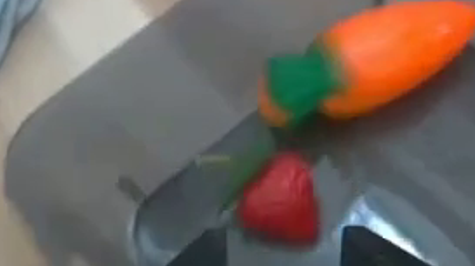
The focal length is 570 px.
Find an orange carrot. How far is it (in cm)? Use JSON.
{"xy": [387, 49], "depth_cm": 22.1}
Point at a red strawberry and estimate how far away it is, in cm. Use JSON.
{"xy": [277, 202], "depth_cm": 21.8}
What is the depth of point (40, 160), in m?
0.280
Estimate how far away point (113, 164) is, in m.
0.270
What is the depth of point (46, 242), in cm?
26.1
